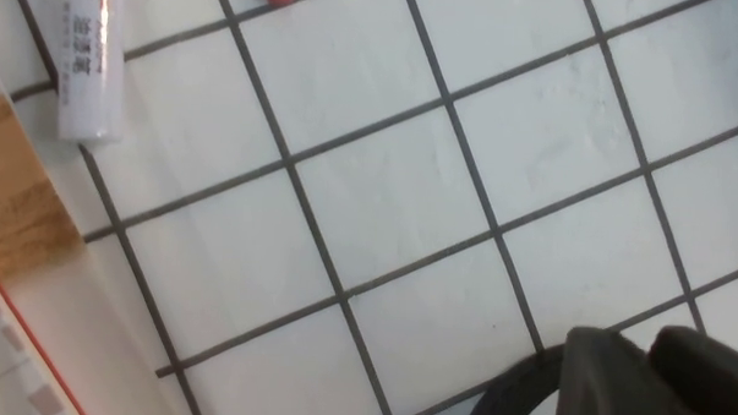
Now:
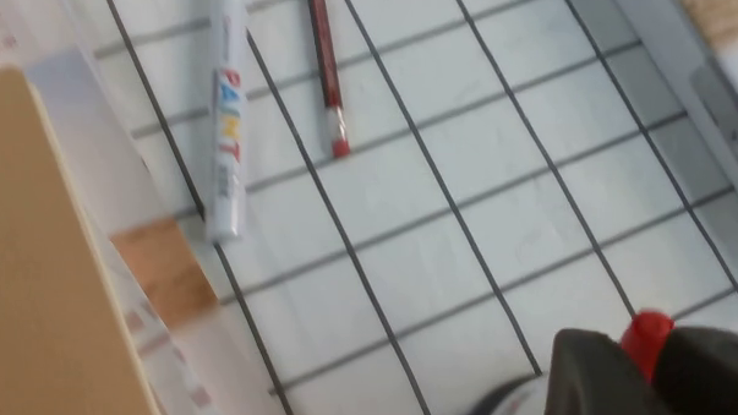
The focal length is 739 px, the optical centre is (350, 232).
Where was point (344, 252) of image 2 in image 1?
[278, 164]
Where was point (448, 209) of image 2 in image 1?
[438, 102]
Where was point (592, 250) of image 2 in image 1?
[640, 172]
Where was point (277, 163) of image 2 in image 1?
[177, 11]
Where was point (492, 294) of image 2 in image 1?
[488, 235]
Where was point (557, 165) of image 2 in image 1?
[608, 37]
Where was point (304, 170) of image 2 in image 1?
[220, 25]
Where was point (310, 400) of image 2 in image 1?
[218, 385]
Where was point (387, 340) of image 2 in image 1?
[334, 300]
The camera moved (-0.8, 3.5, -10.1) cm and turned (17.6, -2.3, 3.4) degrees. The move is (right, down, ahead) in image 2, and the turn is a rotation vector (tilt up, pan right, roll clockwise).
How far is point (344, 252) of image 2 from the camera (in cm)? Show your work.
In image 1: (278, 164)
Lens distortion: small
Without the rotation = (278, 164) rotated by (-17.6, 2.3, -3.4) degrees = (310, 397)
Shift in y = 397 - 252 = 145 px
Pixels from centre = 397 - 232 = 165 px
Depth = (focal length * move down - pixels from centre * move ahead) / shift = (739 * 3.5 - 165 * (-10.1)) / 145 = (2586.5 - (-1666.5)) / 145 = 4253 / 145 = 29.3 cm
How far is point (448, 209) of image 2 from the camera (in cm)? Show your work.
In image 1: (438, 102)
Lens distortion: small
Without the rotation = (438, 102) rotated by (-17.6, 2.3, -3.4) degrees = (467, 325)
Shift in y = 325 - 209 = 116 px
Pixels from centre = 325 - 232 = 93 px
Depth = (focal length * move down - pixels from centre * move ahead) / shift = (739 * 3.5 - 93 * (-10.1)) / 116 = (2586.5 - (-939.3)) / 116 = 3525.8 / 116 = 30.4 cm
